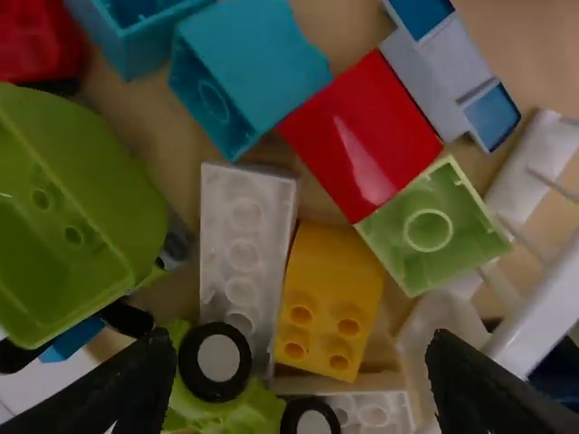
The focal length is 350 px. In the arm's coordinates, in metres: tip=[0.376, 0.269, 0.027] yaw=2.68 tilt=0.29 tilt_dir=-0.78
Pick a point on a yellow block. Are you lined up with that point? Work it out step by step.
Yellow block: pixel (331, 298)
Spot straight below the gripper: (320, 296)
Offset right in the picture ≈ 0.004 m
Offset up in the picture ≈ 0.000 m
Picture right, in the arm's axes = (cos(yaw), sin(yaw)) = (cos(2.68), sin(2.68)) = (-0.895, 0.445)
Picture up, in the arm's axes = (-sin(yaw), cos(yaw)) = (-0.445, -0.895)
Move = offset right × picture right + offset up × picture up = 0.004 × (-0.895, 0.445) + 0.000 × (-0.445, -0.895) = (-0.004, 0.002) m
Target = tip + move = (0.376, 0.269) + (-0.004, 0.002) = (0.372, 0.271) m
Distance to move = √((-0.004)² + 0.002²) = 0.004 m
Lined up (within 0.02 m)? 0.004 < 0.02, so yes
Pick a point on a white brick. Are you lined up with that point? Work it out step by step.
White brick: pixel (244, 244)
Spot straight below the gripper: (320, 296)
Offset right in the picture ≈ -0.028 m
Offset up in the picture ≈ 0.014 m
Picture right, in the arm's axes = (cos(yaw), sin(yaw)) = (cos(2.68), sin(2.68)) = (-0.895, 0.445)
Picture up, in the arm's axes = (-sin(yaw), cos(yaw)) = (-0.445, -0.895)
Move = offset right × picture right + offset up × picture up = -0.028 × (-0.895, 0.445) + 0.014 × (-0.445, -0.895) = (0.019, -0.025) m
Target = tip + move = (0.376, 0.269) + (0.019, -0.025) = (0.395, 0.244) m
Distance to move = √(0.019² + (-0.025)²) = 0.031 m
Lined up (within 0.02 m)? 0.031 ≥ 0.02, so no
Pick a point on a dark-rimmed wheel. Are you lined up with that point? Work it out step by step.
Dark-rimmed wheel: pixel (213, 362)
Spot straight below the gripper: (320, 296)
Offset right in the picture ≈ -0.037 m
Offset up in the picture ≈ -0.027 m
Picture right, in the arm's axes = (cos(yaw), sin(yaw)) = (cos(2.68), sin(2.68)) = (-0.895, 0.445)
Picture up, in the arm's axes = (-sin(yaw), cos(yaw)) = (-0.445, -0.895)
Move = offset right × picture right + offset up × picture up = -0.037 × (-0.895, 0.445) + (-0.027) × (-0.445, -0.895) = (0.045, 0.008) m
Target = tip + move = (0.376, 0.269) + (0.045, 0.008) = (0.421, 0.277) m
Distance to move = √(0.045² + 0.008²) = 0.046 m
Lined up (within 0.02 m)? 0.046 ≥ 0.02, so no
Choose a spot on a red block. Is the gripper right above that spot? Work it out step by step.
Red block: pixel (362, 135)
Spot straight below the gripper: (320, 296)
Offset right in the picture ≈ 0.011 m
Offset up in the picture ≈ 0.054 m
Picture right, in the arm's axes = (cos(yaw), sin(yaw)) = (cos(2.68), sin(2.68)) = (-0.895, 0.445)
Picture up, in the arm's axes = (-sin(yaw), cos(yaw)) = (-0.445, -0.895)
Move = offset right × picture right + offset up × picture up = 0.011 × (-0.895, 0.445) + 0.054 × (-0.445, -0.895) = (-0.034, -0.043) m
Target = tip + move = (0.376, 0.269) + (-0.034, -0.043) = (0.342, 0.226) m
Distance to move = √((-0.034)² + (-0.043)²) = 0.055 m
Lined up (within 0.02 m)? 0.055 ≥ 0.02, so no
